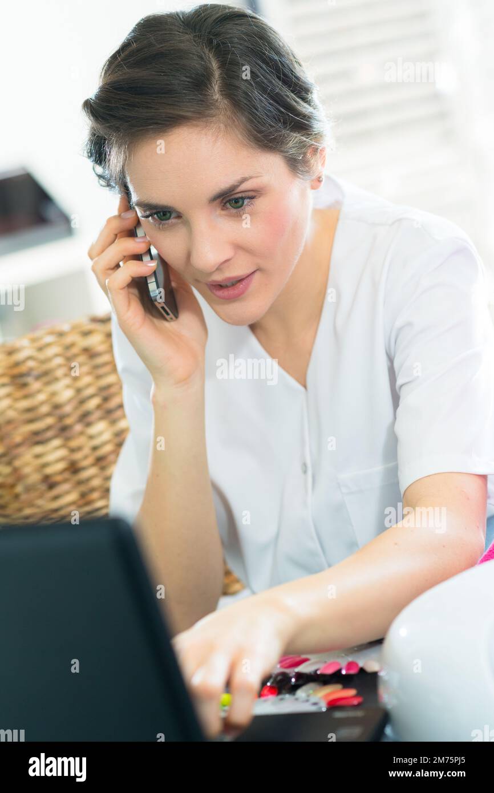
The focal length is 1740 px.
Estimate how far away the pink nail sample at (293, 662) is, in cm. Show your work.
Opposite edges: (278, 664), (309, 660)
True size ≈ 2.1 cm
Size in the image = sqrt((309 - 278)^2 + (664 - 660)^2) = 31 px
Distance = focal length * true size / size in the image = 1740 * 2.1 / 31 = 117.9 cm
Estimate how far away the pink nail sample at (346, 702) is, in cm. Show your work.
Opposite edges: (326, 704), (362, 700)
True size ≈ 2.2 cm
Size in the image = sqrt((362 - 326)^2 + (704 - 700)^2) = 36 px
Distance = focal length * true size / size in the image = 1740 * 2.2 / 36 = 106.3 cm
